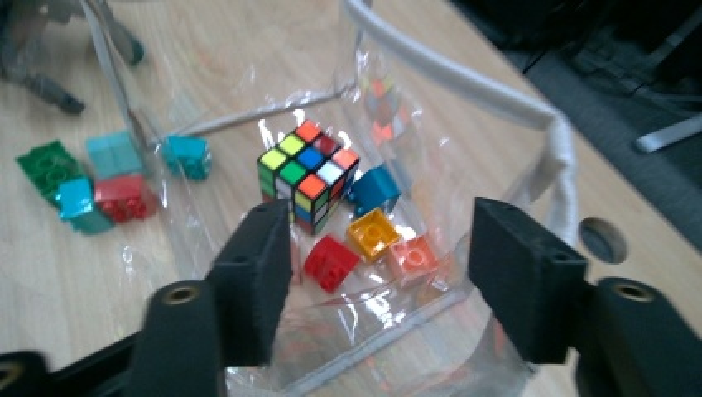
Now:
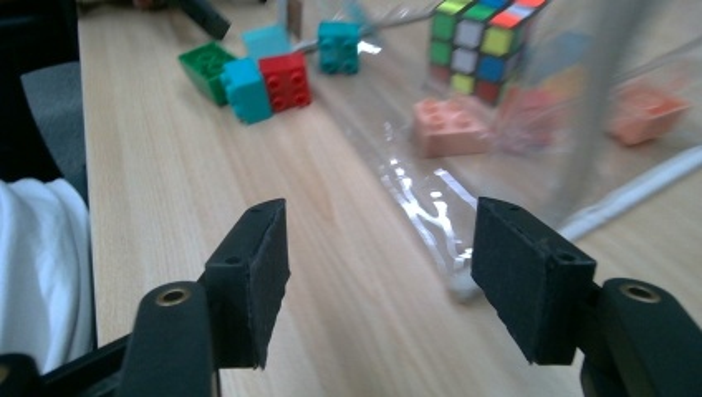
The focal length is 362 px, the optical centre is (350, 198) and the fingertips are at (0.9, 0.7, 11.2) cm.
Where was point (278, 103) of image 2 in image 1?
[119, 218]
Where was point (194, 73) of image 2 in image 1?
[31, 183]
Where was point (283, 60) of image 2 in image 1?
[121, 184]
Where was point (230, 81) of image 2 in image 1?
[63, 208]
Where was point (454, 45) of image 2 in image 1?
[276, 189]
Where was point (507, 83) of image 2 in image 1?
[321, 222]
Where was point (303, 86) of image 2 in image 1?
[141, 207]
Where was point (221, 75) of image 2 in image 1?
[56, 194]
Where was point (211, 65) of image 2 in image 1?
[50, 174]
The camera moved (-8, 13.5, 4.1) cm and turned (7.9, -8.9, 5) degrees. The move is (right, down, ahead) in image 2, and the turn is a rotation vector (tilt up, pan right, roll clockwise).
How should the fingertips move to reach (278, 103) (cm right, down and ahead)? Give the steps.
Match in image 1: (119, 218)
Lens distortion: small
Without the rotation = (119, 218) rotated by (-7.9, 8.9, -5) degrees = (192, 282)
Parallax in y = 282 − 103 = 179 px
Pixels from centre = 282 − 198 = 84 px
Depth = (focal length × move down − pixels from centre × move ahead) / parallax = (362 × 13.5 − 84 × 4.1) / 179 = (4887 − 344.4) / 179 = 4542.6 / 179 = 25.4 cm
Right of the camera = (x − centre x) × depth / focal length = (278 − 350) × 25.4 / 362 = -5.1 cm
Down from the camera = (y − centre y) × depth / focal length = (103 − 198) × 25.4 / 362 = -6.7 cm
Offset = (right, down, depth) − fingertips = (-5.1, -6.7, 25.4) − (0.9, 0.7, 11.2) = (-6.0, -7.4, 14.2) cm
Between the fingers? no
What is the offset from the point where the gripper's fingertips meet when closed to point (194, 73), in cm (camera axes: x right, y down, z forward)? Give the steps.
Match in image 1: (31, 183)
Lens distortion: small
Without the rotation = (31, 183) rotated by (-7.9, 8.9, -5) degrees = (119, 255)
Parallax in y = 255 − 73 = 182 px
Pixels from centre = 255 − 198 = 57 px
Depth = (focal length × move down − pixels from centre × move ahead) / parallax = (362 × 13.5 − 57 × 4.1) / 182 = (4887 − 233.7) / 182 = 4653.3 / 182 = 25.6 cm
Right of the camera = (x − centre x) × depth / focal length = (194 − 350) × 25.6 / 362 = -11.0 cm
Down from the camera = (y − centre y) × depth / focal length = (73 − 198) × 25.6 / 362 = -8.8 cm
Offset = (right, down, depth) − fingertips = (-11.0, -8.8, 25.6) − (0.9, 0.7, 11.2) = (-11.9, -9.5, 14.4) cm
Between the fingers? no
